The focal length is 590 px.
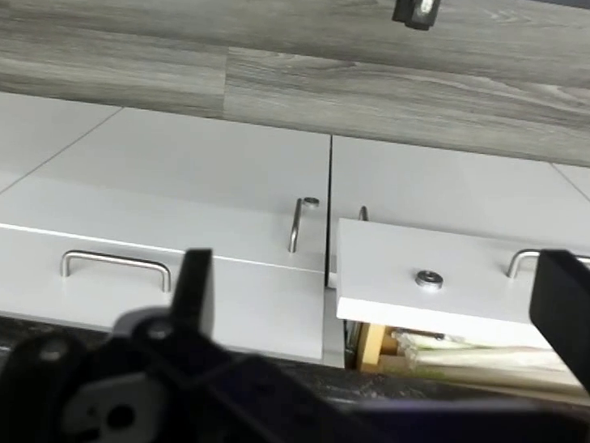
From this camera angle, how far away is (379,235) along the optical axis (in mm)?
601

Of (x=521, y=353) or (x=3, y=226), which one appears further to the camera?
(x=3, y=226)

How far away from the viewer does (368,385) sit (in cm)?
47.1

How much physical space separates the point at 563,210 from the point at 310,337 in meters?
0.584

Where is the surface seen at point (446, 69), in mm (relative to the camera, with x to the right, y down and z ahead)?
(309, -313, 1231)

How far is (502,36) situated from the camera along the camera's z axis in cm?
119.8

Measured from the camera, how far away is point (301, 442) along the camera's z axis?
3.19 inches

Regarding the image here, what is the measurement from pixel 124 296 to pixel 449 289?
0.304 metres

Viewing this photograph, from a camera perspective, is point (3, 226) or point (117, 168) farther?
point (117, 168)

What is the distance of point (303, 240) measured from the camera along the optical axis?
737 mm

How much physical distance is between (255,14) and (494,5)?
0.476m

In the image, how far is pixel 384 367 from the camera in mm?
520

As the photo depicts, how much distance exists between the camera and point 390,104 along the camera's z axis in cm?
126.8

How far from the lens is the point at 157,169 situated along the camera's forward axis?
0.903 m

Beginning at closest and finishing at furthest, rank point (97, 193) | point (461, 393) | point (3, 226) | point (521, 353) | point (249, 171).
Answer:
point (461, 393) < point (521, 353) < point (3, 226) < point (97, 193) < point (249, 171)

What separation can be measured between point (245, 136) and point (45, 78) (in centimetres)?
53.6

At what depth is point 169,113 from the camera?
3.955 feet

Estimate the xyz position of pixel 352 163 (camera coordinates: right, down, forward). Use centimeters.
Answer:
(9.9, -10.0, 103.5)

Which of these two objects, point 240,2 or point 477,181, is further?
point 240,2

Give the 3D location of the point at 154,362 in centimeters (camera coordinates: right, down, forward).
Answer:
(-2.5, 2.5, 10.5)

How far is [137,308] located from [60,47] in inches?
37.15

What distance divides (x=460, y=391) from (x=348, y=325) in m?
0.115

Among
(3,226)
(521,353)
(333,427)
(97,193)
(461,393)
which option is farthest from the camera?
(97,193)
